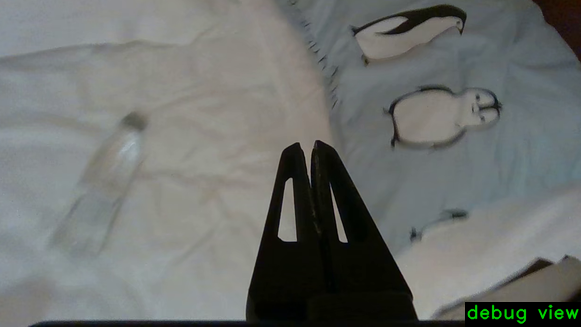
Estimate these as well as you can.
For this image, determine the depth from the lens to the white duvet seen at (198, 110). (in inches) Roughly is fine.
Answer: Approximately 21 inches
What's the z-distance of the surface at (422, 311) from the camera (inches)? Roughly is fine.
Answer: Approximately 16 inches
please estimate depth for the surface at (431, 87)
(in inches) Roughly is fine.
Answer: Approximately 13 inches
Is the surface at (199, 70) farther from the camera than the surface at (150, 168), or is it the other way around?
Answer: The surface at (199, 70)
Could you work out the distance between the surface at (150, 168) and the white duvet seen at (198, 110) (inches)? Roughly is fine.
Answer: Approximately 5 inches
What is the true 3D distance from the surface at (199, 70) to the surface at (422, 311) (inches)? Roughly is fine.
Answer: Approximately 21 inches
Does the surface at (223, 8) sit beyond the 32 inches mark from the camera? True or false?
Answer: False
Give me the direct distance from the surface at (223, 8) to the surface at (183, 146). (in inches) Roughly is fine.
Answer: Approximately 12 inches
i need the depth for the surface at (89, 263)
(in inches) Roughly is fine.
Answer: Approximately 17 inches
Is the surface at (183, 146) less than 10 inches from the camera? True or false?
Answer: False
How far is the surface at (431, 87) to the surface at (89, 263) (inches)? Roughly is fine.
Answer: Approximately 20 inches
